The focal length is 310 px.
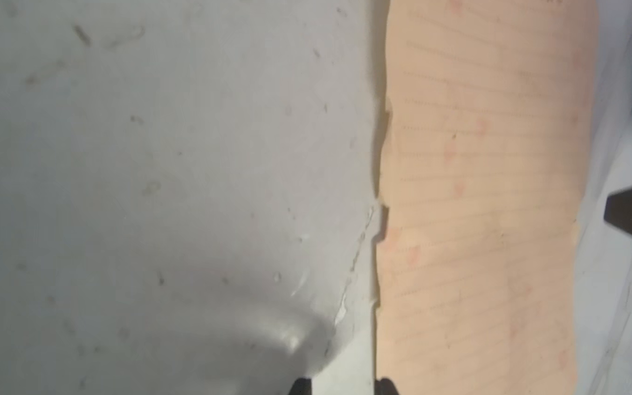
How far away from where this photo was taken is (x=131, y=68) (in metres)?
0.075

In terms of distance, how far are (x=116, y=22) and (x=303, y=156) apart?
0.049m

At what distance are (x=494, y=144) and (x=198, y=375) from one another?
0.436 ft

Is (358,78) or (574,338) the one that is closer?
(358,78)

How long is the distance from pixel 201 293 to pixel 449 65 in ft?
0.356

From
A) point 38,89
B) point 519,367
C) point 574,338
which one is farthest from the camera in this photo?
point 574,338

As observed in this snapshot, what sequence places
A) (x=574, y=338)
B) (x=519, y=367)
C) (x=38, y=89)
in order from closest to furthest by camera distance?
(x=38, y=89)
(x=519, y=367)
(x=574, y=338)

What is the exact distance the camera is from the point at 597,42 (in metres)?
0.157

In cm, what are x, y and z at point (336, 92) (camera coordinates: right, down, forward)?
(0.7, -2.9, 9.5)

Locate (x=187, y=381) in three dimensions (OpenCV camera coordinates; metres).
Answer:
(-0.034, 0.046, 0.085)

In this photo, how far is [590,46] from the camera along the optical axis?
0.503ft

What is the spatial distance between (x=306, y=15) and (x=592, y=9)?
161mm

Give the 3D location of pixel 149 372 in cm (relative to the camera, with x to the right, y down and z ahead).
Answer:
(-4.1, 4.2, 8.1)

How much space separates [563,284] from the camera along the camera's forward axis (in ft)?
0.539

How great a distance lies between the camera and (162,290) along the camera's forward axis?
8.1 cm

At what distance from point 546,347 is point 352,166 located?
162 millimetres

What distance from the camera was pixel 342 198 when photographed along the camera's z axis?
0.326 feet

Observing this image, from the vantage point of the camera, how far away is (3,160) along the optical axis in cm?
6.8

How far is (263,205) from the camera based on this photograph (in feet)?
0.293

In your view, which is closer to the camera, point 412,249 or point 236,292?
point 236,292

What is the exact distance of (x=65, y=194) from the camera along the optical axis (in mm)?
72

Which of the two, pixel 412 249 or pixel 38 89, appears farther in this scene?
pixel 412 249

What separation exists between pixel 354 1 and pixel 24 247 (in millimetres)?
99
